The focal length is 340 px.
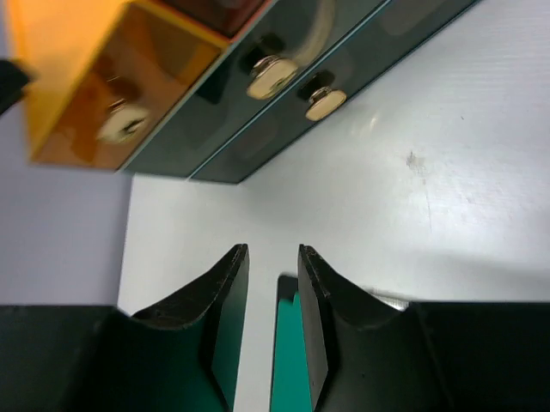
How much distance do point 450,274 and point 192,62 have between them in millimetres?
265

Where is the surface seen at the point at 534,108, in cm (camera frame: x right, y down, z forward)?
(20.1, -7.3, 25.5)

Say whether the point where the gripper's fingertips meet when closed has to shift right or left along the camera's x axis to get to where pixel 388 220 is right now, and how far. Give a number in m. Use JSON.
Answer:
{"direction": "right", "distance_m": 0.110}

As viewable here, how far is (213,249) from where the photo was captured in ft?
1.540

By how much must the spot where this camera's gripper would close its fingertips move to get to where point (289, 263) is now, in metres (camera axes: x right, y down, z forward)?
(0.020, 0.047, 0.241)

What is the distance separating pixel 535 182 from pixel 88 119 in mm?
336

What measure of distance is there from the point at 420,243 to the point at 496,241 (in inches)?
2.28

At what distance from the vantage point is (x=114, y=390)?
3.6 cm

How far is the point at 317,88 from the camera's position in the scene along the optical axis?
1.040 feet

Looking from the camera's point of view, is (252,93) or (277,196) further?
(277,196)

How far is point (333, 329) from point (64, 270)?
634 millimetres

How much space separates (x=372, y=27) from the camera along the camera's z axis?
0.272 m

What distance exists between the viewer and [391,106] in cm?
32.4

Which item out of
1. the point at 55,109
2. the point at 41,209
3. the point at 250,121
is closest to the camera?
the point at 55,109

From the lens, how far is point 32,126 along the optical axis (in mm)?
261

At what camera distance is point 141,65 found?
21.9 cm

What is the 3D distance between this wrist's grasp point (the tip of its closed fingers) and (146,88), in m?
0.162

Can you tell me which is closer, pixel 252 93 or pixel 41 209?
pixel 252 93

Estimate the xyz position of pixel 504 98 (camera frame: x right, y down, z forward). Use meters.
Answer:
(0.186, -0.085, 0.268)

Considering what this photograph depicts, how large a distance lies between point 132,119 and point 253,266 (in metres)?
0.232

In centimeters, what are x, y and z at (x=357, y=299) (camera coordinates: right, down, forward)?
(2.1, 2.3, 8.3)

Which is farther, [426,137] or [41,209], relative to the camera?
[41,209]

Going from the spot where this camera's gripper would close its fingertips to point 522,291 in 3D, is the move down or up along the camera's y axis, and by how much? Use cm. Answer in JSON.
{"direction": "down", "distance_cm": 4.6}

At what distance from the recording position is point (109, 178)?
602mm

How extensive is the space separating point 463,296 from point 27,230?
59.5 centimetres

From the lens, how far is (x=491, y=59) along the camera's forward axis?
27.4 centimetres

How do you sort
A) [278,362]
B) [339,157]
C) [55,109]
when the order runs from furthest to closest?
1. [278,362]
2. [339,157]
3. [55,109]
